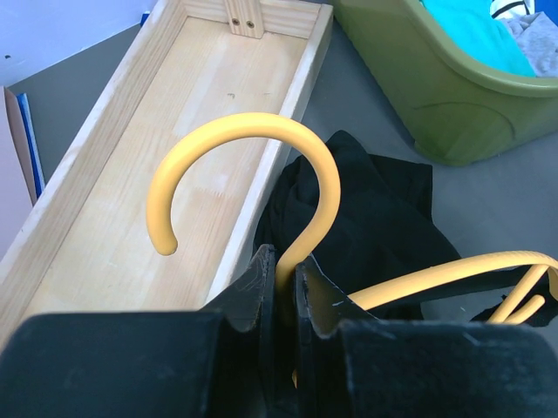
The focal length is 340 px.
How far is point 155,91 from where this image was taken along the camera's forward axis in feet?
1.538

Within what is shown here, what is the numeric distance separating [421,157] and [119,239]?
0.373m

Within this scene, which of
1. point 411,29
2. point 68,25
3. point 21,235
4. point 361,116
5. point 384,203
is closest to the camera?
point 411,29

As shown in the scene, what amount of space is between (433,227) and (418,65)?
15.2cm

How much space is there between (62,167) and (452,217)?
44.5 centimetres

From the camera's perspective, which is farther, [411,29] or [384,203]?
[384,203]

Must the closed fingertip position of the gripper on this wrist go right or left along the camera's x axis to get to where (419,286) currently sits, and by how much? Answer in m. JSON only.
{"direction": "right", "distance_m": 0.058}

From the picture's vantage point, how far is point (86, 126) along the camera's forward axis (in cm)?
40.0

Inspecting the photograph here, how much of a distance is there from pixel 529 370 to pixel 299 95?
15.45 inches

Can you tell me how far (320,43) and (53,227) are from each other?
0.385m

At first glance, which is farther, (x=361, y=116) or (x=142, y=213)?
(x=361, y=116)

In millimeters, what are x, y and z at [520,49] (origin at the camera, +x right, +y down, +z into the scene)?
(242, -163, 343)

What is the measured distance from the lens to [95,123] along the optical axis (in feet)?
1.319

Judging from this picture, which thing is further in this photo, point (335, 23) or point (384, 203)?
point (335, 23)

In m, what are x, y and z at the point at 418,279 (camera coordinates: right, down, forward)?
(0.059, 0.031, 0.148)

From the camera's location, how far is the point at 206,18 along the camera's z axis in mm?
505

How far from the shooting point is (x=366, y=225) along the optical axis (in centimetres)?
32.2

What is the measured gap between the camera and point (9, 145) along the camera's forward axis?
0.422 metres

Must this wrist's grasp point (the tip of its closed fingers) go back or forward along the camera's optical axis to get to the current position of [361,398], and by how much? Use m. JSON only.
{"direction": "back", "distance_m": 0.113}

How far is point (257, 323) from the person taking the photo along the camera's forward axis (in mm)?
75

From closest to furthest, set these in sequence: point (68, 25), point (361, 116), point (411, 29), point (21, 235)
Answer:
point (411, 29) < point (21, 235) < point (361, 116) < point (68, 25)

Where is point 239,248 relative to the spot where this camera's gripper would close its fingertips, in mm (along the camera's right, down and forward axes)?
(-44, 19, 185)

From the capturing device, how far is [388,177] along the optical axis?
387 mm

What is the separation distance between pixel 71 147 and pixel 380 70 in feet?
1.220

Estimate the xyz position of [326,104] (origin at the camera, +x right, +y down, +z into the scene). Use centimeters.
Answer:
(5.6, -13.9, 44.7)

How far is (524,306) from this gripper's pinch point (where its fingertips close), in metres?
0.184

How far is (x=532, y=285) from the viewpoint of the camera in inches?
7.89
